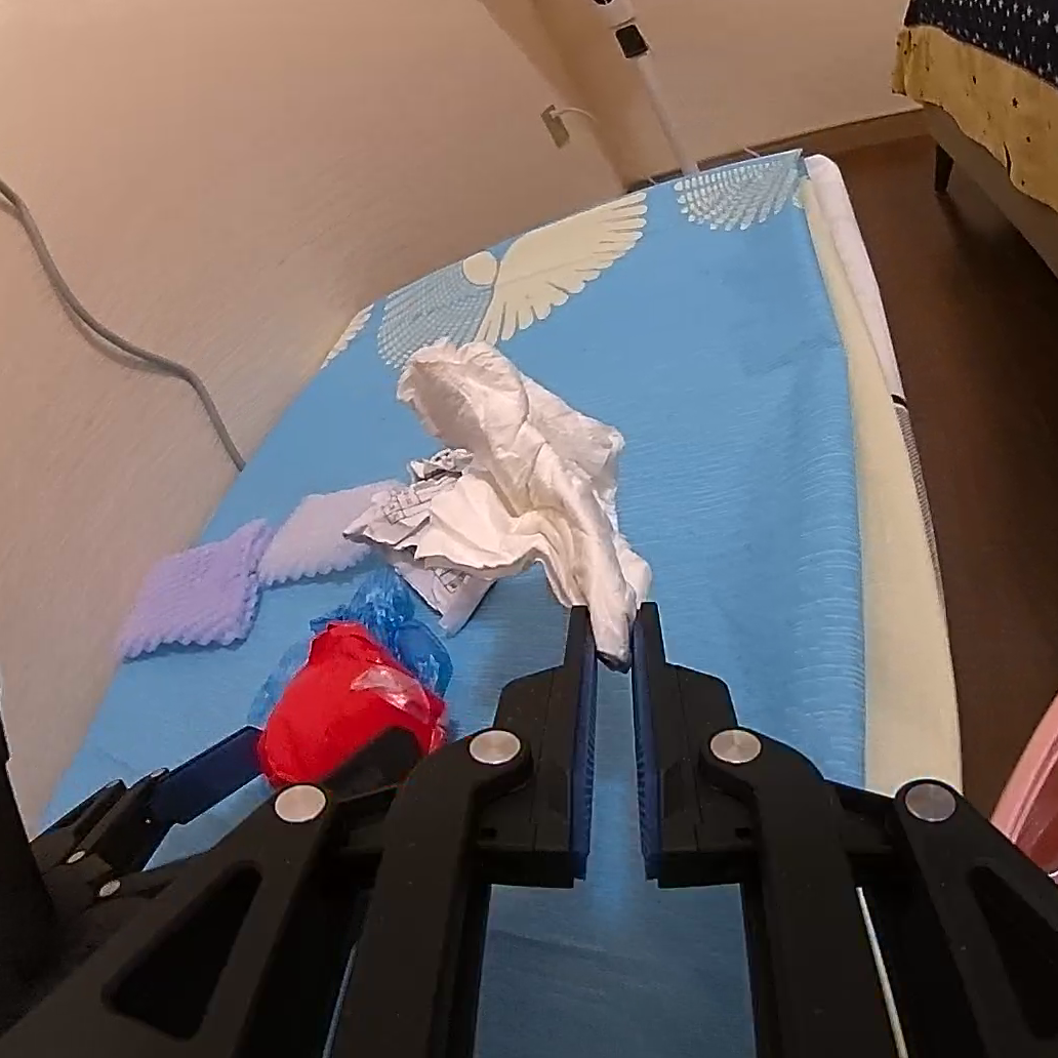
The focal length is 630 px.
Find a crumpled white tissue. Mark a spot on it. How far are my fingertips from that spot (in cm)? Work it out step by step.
Where the fingertips would meet: pixel (616, 649), depth ~ 12.9 cm
Crumpled white tissue: pixel (531, 446), depth ~ 13.6 cm
Forward = object depth - fingertip depth = 13.6 - 12.9 = 0.7 cm
Right of the fingertips ~ -1.8 cm
Down from the fingertips ~ -4.3 cm
Distance = sqrt(forward**2 + right**2 + down**2) = sqrt(0.7**2 + (-1.8)**2 + (-4.3)**2) = 4.7 cm
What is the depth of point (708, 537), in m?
0.20
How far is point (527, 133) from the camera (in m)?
1.04
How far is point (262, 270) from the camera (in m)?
0.50
